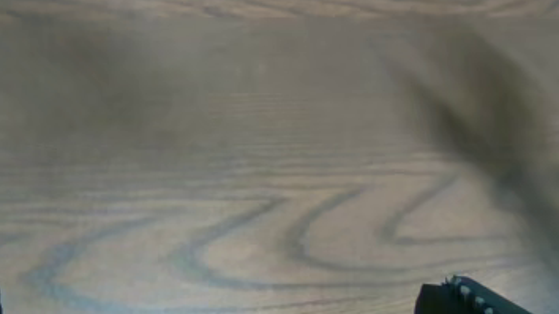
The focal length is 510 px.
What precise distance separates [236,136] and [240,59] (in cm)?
7.7

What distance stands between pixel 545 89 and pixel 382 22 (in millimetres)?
215

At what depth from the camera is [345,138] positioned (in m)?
0.50

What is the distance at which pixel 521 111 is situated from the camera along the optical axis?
601 millimetres

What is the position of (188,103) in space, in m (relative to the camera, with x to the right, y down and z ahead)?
(-0.081, -0.048, 0.447)

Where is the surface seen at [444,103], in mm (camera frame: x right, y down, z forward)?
(170, -57, 561)

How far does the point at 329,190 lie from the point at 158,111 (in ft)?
0.56

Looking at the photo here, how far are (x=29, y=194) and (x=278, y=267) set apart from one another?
0.691ft

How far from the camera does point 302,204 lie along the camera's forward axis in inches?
18.32

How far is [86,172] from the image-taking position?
396 mm

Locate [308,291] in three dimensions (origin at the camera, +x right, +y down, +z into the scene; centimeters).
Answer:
(2.3, 11.2, 44.7)

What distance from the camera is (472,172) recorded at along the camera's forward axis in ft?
1.81

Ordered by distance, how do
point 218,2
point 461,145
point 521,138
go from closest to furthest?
1. point 218,2
2. point 461,145
3. point 521,138

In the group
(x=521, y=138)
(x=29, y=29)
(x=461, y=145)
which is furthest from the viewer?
(x=521, y=138)

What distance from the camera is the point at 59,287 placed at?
1.208 feet

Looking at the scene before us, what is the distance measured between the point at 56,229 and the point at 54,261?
24 millimetres

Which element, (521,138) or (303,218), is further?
(521,138)

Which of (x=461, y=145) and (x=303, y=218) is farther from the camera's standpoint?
(x=461, y=145)

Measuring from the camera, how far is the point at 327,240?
466mm

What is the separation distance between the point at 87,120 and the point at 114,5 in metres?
0.11

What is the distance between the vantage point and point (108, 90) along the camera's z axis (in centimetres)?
42.0

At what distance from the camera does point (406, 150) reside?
20.69 inches

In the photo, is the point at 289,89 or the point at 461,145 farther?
the point at 461,145
